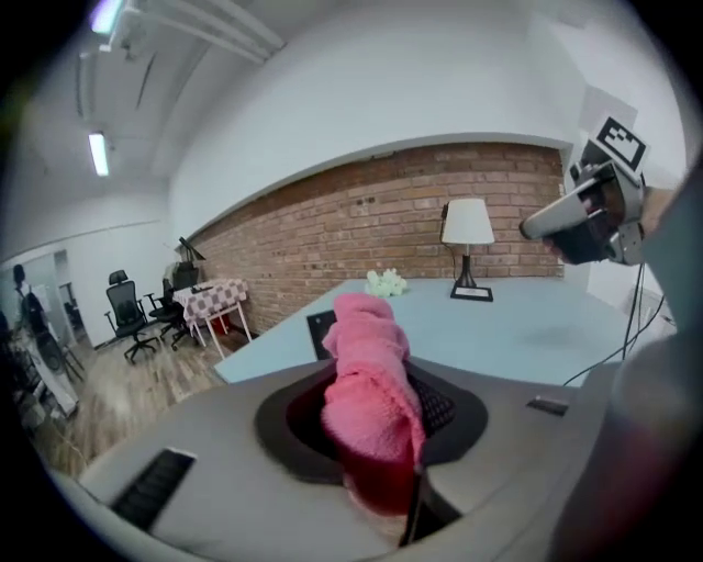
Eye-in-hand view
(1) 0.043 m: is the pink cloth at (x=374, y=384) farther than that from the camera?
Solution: Yes.
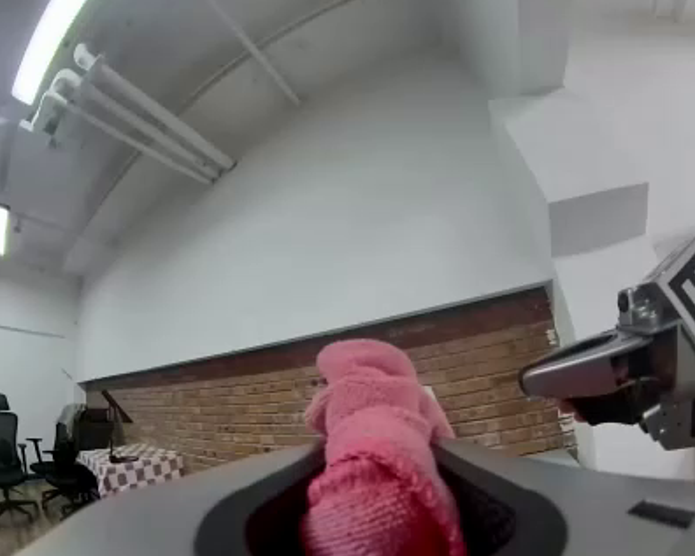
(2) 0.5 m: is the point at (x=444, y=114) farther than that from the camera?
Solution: Yes.
